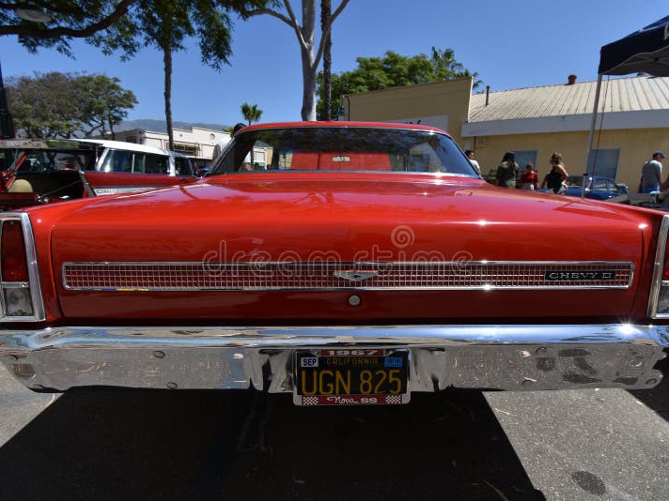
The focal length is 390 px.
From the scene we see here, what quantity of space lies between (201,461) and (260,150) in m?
1.88

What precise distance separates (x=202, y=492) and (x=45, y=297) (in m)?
0.97

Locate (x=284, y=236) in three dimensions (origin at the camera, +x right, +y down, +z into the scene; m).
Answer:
(-0.17, -0.05, 1.31)

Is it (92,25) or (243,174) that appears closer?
(243,174)

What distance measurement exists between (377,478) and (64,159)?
844 centimetres

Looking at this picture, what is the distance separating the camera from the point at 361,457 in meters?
1.77

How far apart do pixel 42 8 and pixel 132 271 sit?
13.9m

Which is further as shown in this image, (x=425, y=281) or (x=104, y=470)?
(x=104, y=470)

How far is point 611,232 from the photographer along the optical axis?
1319mm

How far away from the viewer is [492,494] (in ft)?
5.11

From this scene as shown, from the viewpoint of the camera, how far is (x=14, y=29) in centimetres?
1108

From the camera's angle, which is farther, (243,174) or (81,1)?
(81,1)

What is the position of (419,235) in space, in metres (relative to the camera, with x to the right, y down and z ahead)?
(0.29, -0.05, 1.31)

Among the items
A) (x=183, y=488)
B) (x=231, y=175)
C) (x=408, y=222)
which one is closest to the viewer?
(x=408, y=222)

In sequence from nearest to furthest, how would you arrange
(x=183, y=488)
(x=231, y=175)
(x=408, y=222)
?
(x=408, y=222), (x=183, y=488), (x=231, y=175)

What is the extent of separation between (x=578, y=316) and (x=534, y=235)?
358mm

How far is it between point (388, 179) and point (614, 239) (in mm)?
1193

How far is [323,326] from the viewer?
4.48 ft

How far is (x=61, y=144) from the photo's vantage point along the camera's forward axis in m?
6.35

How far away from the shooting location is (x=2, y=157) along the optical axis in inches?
428

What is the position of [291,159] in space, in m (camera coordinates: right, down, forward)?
(-0.29, -0.63, 2.69)

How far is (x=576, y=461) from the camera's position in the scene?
1.74 meters

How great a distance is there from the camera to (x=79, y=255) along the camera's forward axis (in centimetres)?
130
